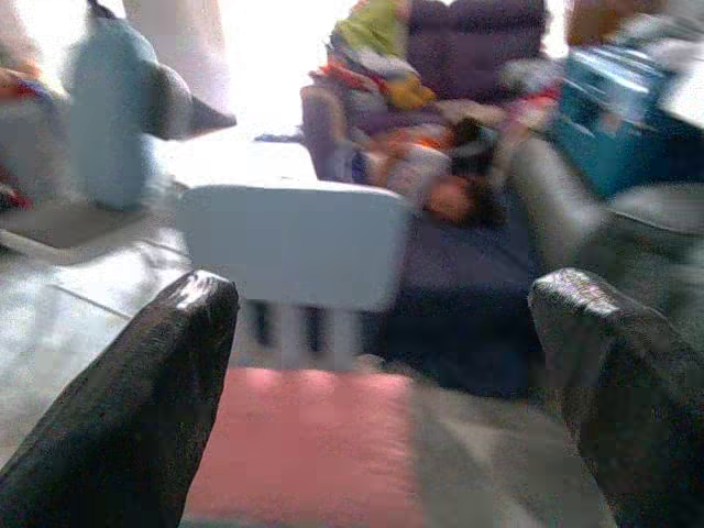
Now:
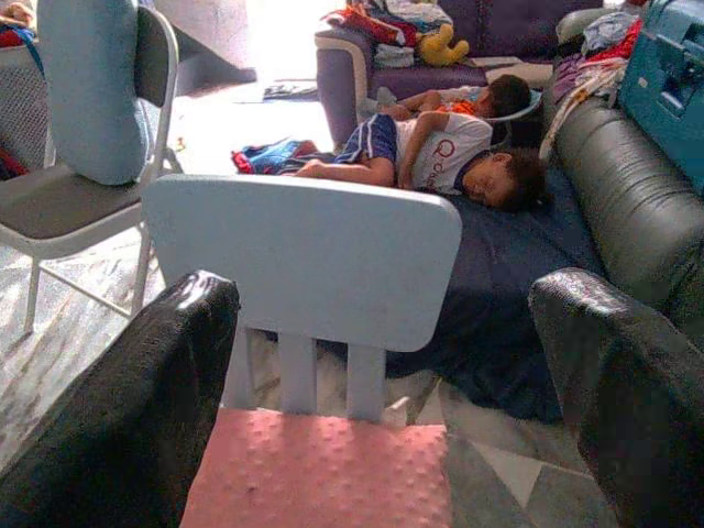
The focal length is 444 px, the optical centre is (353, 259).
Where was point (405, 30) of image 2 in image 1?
[377, 81]
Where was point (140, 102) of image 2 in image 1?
[149, 139]
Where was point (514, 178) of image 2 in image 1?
[471, 199]
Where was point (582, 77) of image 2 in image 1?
[524, 116]
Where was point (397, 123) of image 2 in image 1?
[371, 158]
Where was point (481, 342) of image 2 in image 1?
[445, 336]
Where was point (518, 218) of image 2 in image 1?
[474, 232]
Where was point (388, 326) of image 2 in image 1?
[358, 290]
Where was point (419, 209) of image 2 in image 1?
[376, 198]
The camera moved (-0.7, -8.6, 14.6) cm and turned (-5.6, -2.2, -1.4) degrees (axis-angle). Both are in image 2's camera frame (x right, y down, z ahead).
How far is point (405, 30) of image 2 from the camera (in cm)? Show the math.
Match in image 1: (377, 81)
Lens distortion: small
Without the rotation = (377, 81) rotated by (5.6, 2.2, 1.4) degrees = (401, 29)
Shift in x = 401 - 405 = -4 px, too small to triangulate
Depth by eye ≈ 165.8 cm
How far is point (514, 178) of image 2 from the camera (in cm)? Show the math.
Match in image 1: (471, 199)
Lens distortion: small
Without the rotation = (471, 199) rotated by (5.6, 2.2, 1.4) degrees = (494, 156)
Shift in y = 156 - 178 = -22 px
Pixels from centre = 156 - 259 = -103 px
Depth = (focal length × move down - pixels from centre × move ahead) / shift = (444 × (-8.6) - (-103) × 14.6) / (-22) = (-3818.4 - (-1503.8)) / (-22) = -2314.6 / (-22) = 105.2 cm
